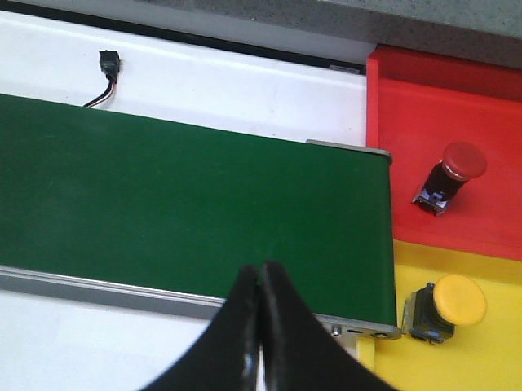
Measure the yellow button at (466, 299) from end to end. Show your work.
Actual size ≈ 3.7 cm
Edges: (434, 299), (485, 299)
Size in pixels = 485 - 434 = 51 px
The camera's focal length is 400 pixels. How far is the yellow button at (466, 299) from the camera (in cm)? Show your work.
Distance from the camera = focal length * actual size / size in pixels = 400 * 3.7 / 51 = 29.0 cm
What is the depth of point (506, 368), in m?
0.34
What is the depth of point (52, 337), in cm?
32.3
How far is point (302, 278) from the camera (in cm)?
29.7
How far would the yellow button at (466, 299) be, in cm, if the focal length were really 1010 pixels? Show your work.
Distance from the camera = focal length * actual size / size in pixels = 1010 * 3.7 / 51 = 73.3 cm
